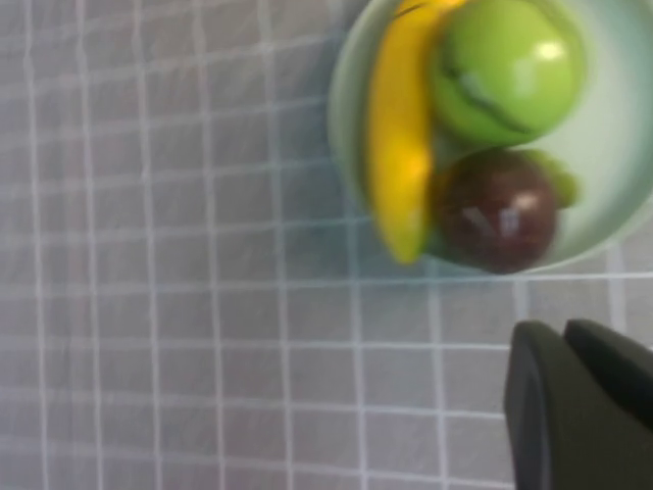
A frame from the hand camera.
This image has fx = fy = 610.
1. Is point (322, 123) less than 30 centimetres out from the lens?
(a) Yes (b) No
b
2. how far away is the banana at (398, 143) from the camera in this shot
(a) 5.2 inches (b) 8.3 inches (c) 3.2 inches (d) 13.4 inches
d
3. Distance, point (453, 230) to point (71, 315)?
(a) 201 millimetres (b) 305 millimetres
b
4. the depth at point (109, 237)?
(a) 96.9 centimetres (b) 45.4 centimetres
b
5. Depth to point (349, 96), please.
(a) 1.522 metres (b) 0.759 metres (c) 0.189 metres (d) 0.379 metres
d
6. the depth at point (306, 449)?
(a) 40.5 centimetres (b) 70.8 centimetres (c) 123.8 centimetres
a
